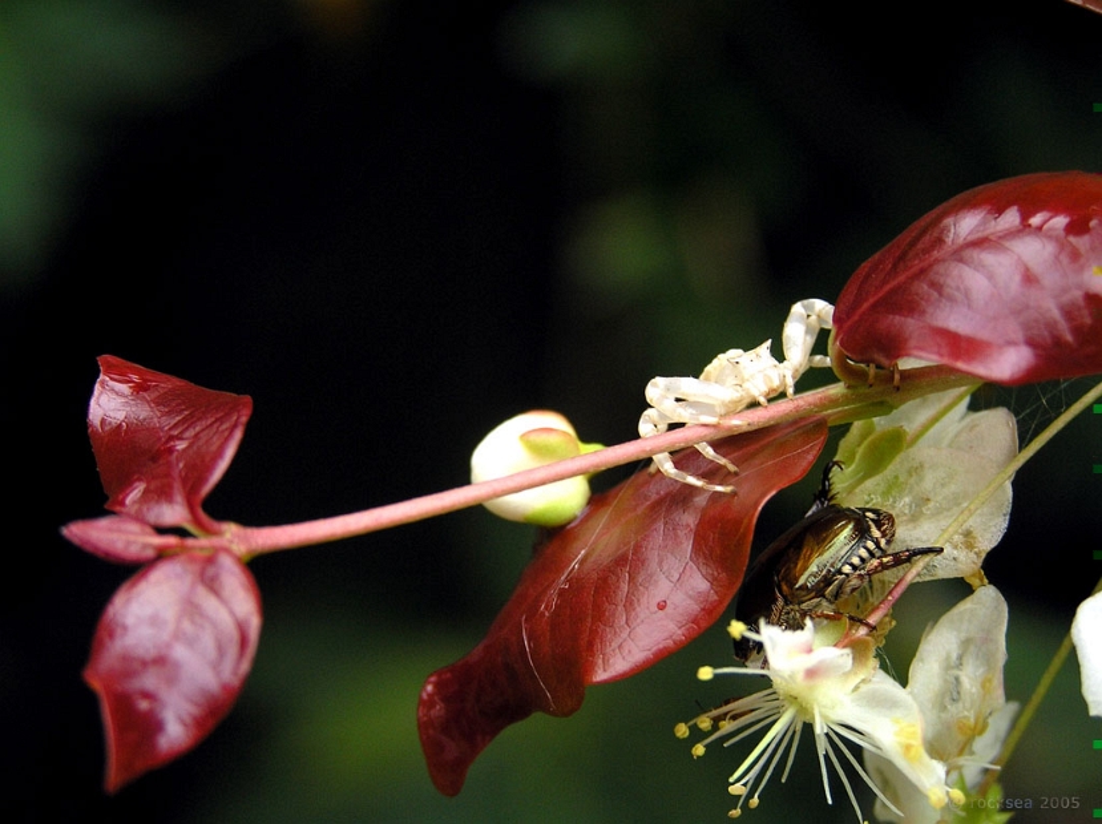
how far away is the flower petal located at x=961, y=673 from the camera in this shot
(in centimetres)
12
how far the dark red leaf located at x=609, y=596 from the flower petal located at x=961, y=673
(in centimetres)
3
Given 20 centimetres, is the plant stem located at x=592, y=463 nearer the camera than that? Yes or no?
Yes
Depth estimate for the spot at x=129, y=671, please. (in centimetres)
9
